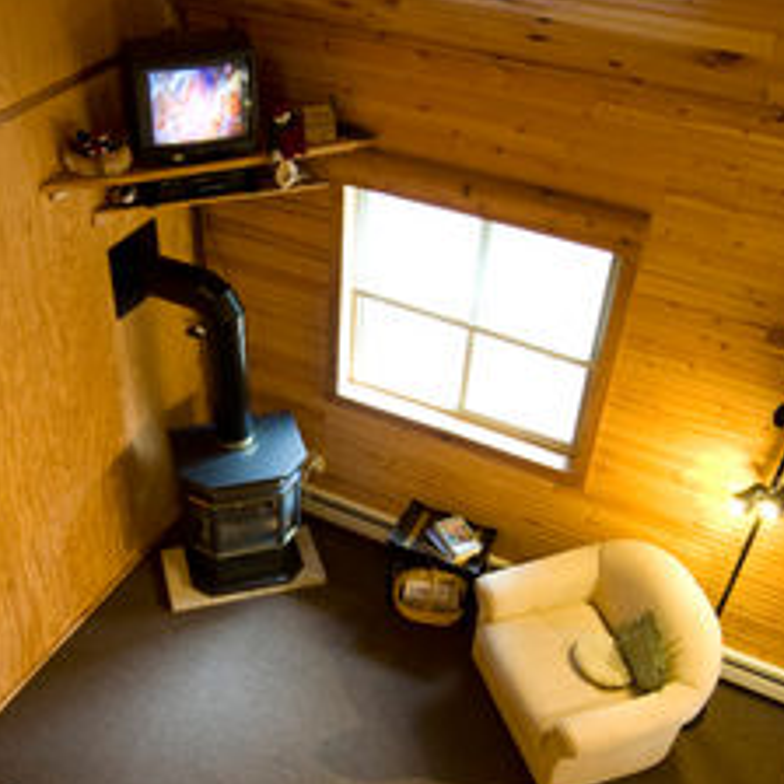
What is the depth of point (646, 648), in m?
4.184
